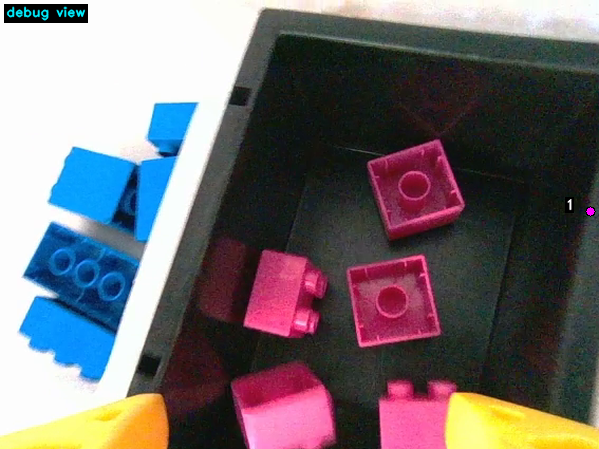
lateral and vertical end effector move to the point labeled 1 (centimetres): right by 7 and up by 4
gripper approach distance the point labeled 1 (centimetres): 3
